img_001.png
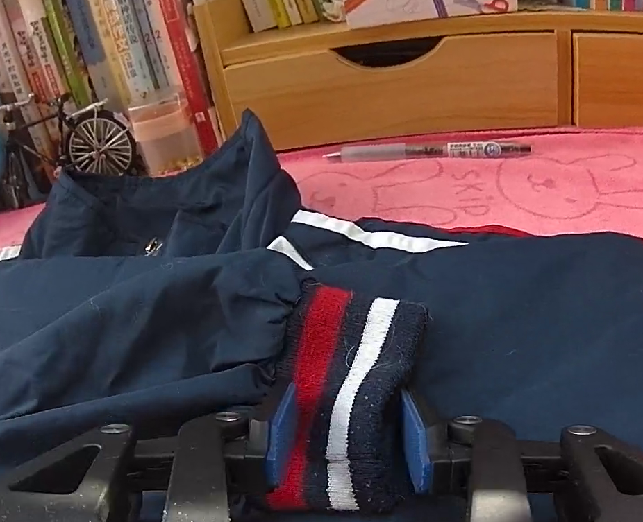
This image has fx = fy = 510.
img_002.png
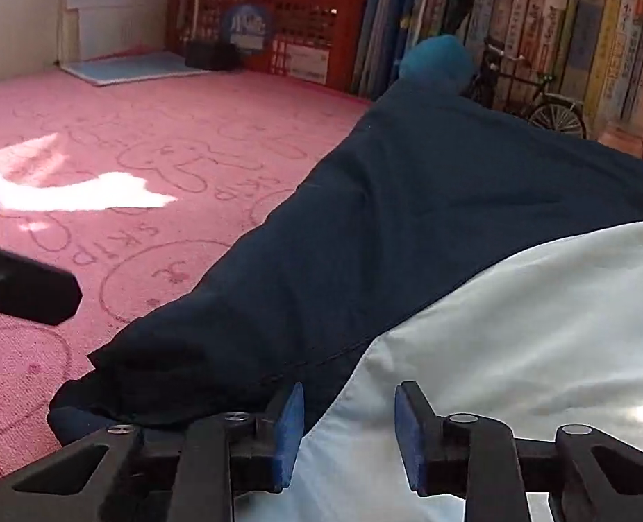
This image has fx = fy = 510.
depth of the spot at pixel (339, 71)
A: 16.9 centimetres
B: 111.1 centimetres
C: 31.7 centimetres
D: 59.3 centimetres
D
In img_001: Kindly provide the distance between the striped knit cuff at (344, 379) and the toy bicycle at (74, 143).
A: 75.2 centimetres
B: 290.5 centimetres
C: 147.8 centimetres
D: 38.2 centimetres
D
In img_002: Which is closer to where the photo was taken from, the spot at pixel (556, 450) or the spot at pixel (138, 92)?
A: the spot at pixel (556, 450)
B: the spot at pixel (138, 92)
A
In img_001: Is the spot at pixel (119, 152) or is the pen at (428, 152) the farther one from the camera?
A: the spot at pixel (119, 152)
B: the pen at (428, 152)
A
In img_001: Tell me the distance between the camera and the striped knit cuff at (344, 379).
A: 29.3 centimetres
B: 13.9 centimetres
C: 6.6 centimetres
B
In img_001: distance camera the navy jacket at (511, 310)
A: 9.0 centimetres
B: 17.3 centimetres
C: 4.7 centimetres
B
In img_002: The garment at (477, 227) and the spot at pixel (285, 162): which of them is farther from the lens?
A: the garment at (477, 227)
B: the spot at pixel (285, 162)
B
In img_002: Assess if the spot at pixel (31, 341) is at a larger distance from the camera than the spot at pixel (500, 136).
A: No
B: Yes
A
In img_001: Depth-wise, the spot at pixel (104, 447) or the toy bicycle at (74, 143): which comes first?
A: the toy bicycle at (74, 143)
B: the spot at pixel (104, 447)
B
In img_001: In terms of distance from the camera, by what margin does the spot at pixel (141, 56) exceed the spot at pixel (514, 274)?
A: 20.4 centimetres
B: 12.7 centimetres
A
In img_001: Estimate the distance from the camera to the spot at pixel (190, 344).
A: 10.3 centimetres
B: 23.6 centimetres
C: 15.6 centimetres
C
